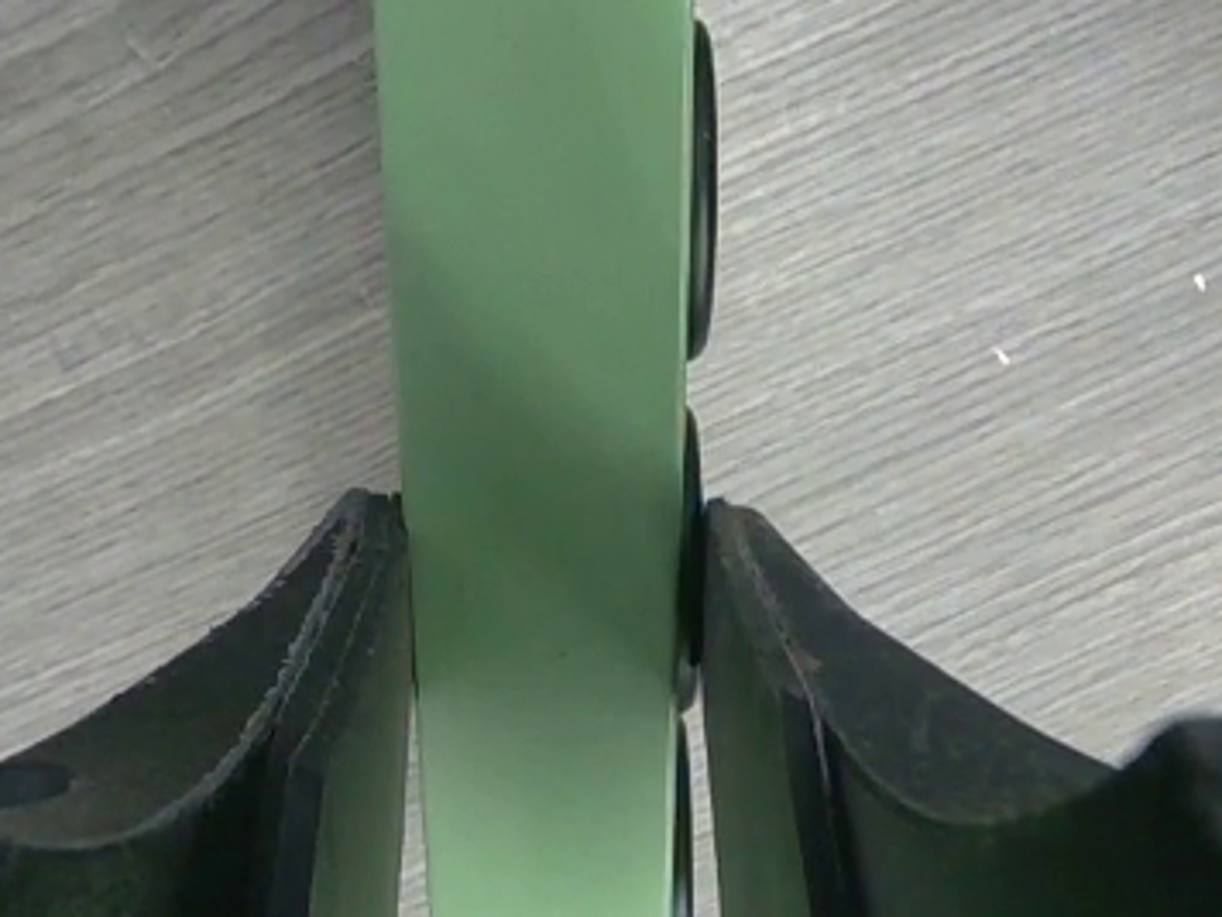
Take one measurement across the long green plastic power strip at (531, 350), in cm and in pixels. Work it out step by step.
Physical size ~ 2.7 cm
Edge pixels: (396, 350), (681, 350)
Size in the image = 681 - 396 = 285 px
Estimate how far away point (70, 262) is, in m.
0.191
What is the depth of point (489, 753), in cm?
14.5
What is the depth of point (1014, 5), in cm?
19.5
